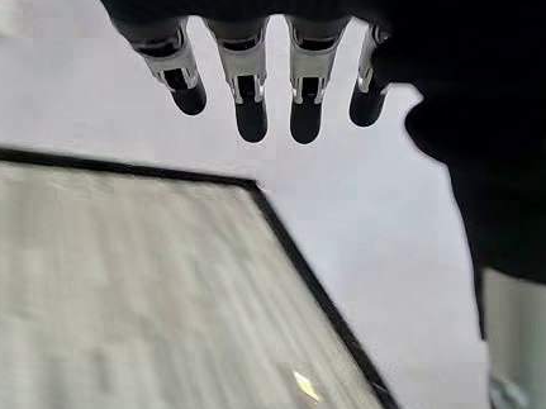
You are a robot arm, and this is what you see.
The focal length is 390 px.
Input: How far back from the surface at (x=326, y=41) is the surface at (x=188, y=286) along the optical axis?
Output: ~74.2 centimeters
Input: How far back from the surface at (x=247, y=110) is the surface at (x=259, y=224) along the optical axis?
Output: ~100.5 centimeters
Input: How far back from the surface at (x=23, y=266) is the surface at (x=217, y=243) along the optical axis?
Output: ~32.7 centimeters
